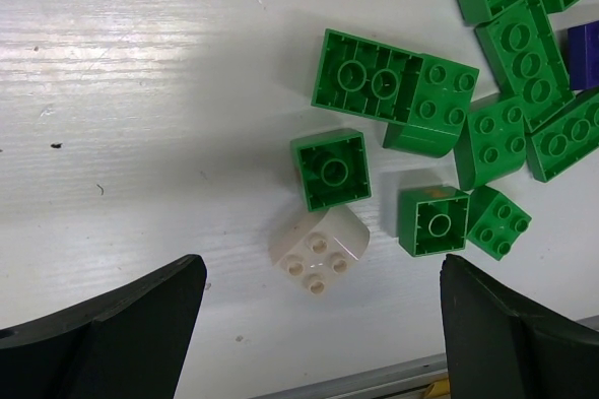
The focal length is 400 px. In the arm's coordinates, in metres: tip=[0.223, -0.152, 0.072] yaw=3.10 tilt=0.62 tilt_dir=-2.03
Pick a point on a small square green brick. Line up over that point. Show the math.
Small square green brick: pixel (330, 160)
Going straight down, the gripper lands at: (279, 217)
Offset right in the picture: about 0.021 m
Offset up in the picture: about 0.033 m
Picture right, in the arm's axes = (cos(yaw), sin(yaw)) = (cos(3.10), sin(3.10)) = (-0.999, 0.042)
Picture up, in the arm's axes = (-sin(yaw), cos(yaw)) = (-0.042, -0.999)
Move = offset right * picture right + offset up * picture up = 0.021 * (-0.999, 0.042) + 0.033 * (-0.042, -0.999) = (-0.022, -0.032) m
Target = tip + move = (0.223, -0.152) + (-0.022, -0.032) = (0.201, -0.184) m
Length of the move = sqrt((-0.022)^2 + (-0.032)^2) = 0.039 m
Already lined up (within 0.02 m)? 0.039 >= 0.02, so no
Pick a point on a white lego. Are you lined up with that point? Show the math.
White lego: pixel (328, 240)
Going straight down, the gripper lands at: (279, 217)
Offset right in the picture: about 0.021 m
Offset up in the picture: about -0.007 m
Picture right, in the arm's axes = (cos(yaw), sin(yaw)) = (cos(3.10), sin(3.10)) = (-0.999, 0.042)
Picture up, in the arm's axes = (-sin(yaw), cos(yaw)) = (-0.042, -0.999)
Move = offset right * picture right + offset up * picture up = 0.021 * (-0.999, 0.042) + (-0.007) * (-0.042, -0.999) = (-0.021, 0.008) m
Target = tip + move = (0.223, -0.152) + (-0.021, 0.008) = (0.202, -0.144) m
Length of the move = sqrt((-0.021)^2 + 0.008^2) = 0.022 m
Lined up (within 0.02 m)? 0.022 >= 0.02, so no
